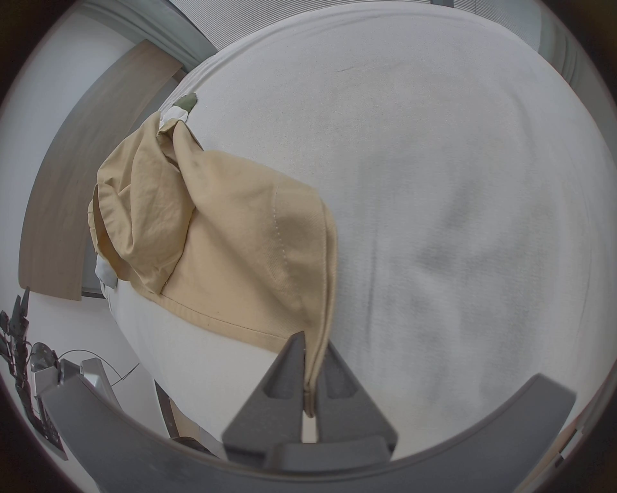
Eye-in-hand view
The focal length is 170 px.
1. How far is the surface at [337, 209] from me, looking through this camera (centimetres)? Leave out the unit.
10.8
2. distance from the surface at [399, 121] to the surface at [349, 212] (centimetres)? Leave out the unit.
8.9
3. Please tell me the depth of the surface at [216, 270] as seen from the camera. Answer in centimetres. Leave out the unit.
13.4
